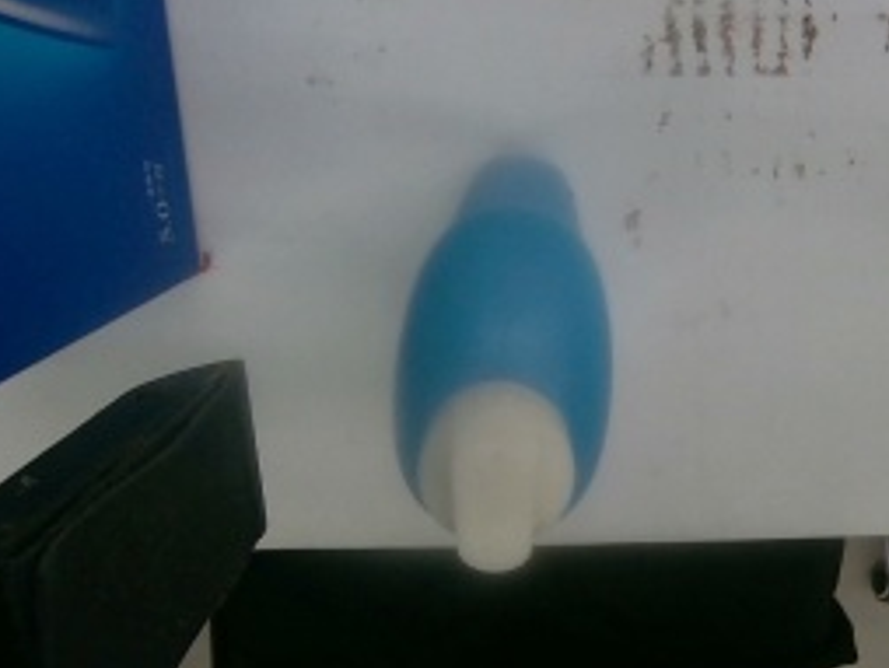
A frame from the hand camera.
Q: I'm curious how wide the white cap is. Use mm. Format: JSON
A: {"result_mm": 32}
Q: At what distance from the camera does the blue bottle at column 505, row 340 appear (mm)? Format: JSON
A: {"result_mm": 172}
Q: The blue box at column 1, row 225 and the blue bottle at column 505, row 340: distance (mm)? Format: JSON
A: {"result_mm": 146}
